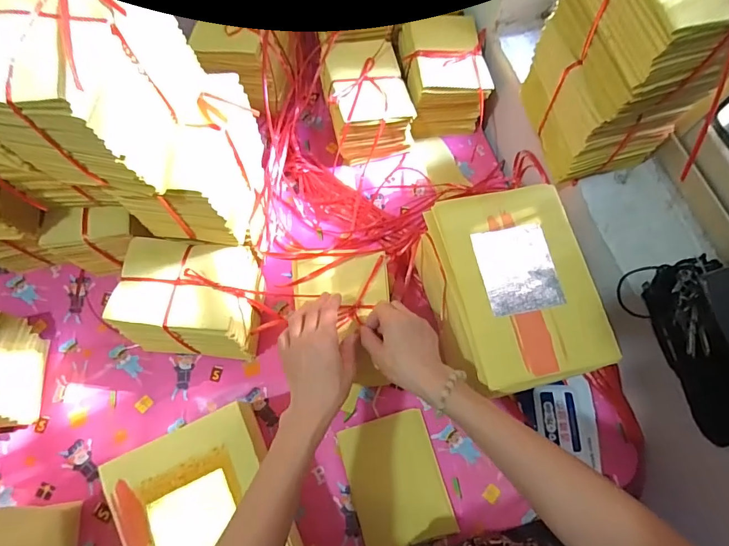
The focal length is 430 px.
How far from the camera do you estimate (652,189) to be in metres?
0.587

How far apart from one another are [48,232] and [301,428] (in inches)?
17.63

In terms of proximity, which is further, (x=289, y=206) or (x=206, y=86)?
(x=289, y=206)

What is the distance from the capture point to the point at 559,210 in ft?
1.766

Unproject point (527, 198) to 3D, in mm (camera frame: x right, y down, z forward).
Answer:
(210, -95, 548)

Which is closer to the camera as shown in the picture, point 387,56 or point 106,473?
point 106,473

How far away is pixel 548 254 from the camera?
0.518m

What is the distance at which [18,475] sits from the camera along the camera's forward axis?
1.888 feet

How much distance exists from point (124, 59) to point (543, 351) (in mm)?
506

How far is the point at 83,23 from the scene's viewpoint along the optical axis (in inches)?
13.10

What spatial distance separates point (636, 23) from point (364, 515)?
2.057 ft

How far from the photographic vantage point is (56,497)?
569 mm

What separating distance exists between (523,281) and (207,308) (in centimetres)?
38.6

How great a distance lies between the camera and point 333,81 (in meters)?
0.693

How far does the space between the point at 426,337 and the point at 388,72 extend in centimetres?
47.8

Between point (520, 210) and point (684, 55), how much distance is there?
0.217m

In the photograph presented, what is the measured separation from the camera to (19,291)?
66.5 cm

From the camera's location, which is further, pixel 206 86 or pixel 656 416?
pixel 656 416

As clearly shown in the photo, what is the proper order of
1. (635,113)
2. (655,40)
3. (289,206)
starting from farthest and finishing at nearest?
(289,206) → (635,113) → (655,40)

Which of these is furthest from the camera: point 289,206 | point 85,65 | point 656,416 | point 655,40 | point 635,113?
point 289,206

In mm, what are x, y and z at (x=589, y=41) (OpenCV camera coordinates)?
(246, -253, 464)

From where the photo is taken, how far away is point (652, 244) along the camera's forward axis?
1.856 feet

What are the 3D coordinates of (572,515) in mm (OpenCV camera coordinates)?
(159, 186, 326)
